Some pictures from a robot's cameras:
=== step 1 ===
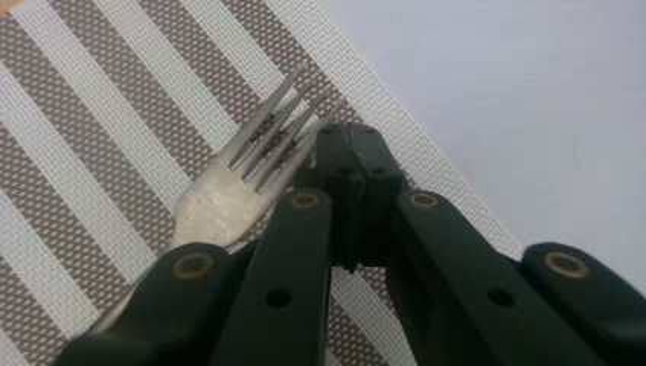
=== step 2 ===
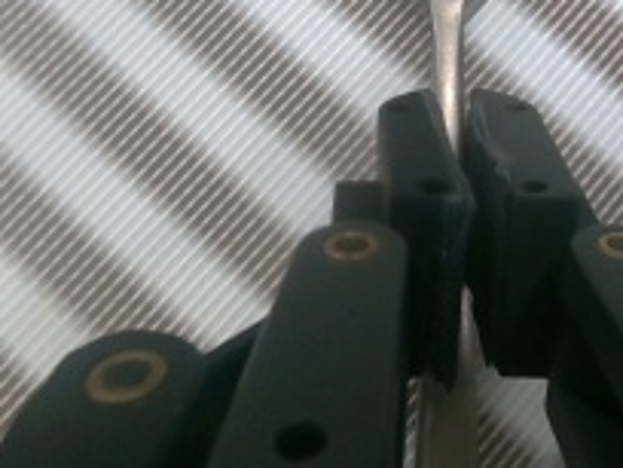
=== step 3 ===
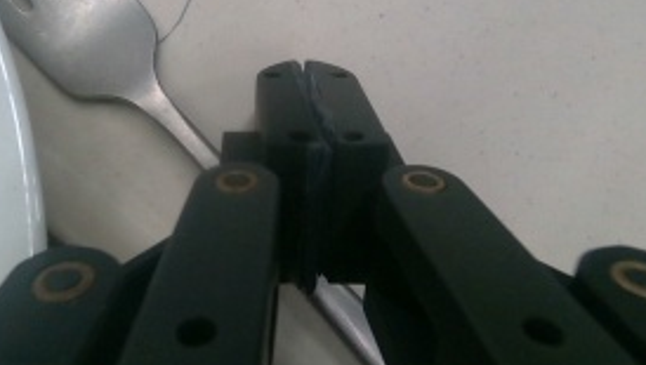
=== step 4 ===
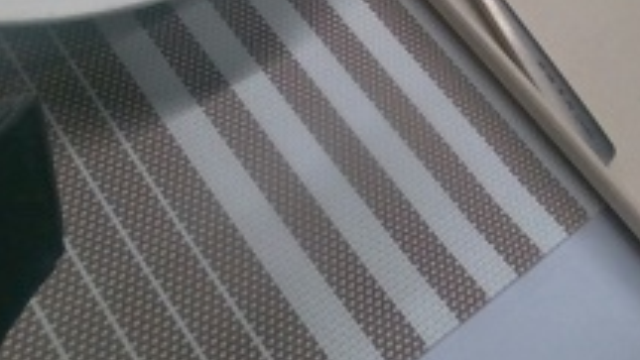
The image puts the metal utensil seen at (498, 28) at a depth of 0.211 m.
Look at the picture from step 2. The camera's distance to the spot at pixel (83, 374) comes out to 0.067 m.
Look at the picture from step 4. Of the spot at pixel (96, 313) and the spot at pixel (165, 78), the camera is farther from the spot at pixel (165, 78).
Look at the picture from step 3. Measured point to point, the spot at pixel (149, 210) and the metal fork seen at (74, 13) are 0.043 m apart.
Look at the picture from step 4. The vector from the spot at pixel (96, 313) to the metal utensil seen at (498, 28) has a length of 0.150 m.
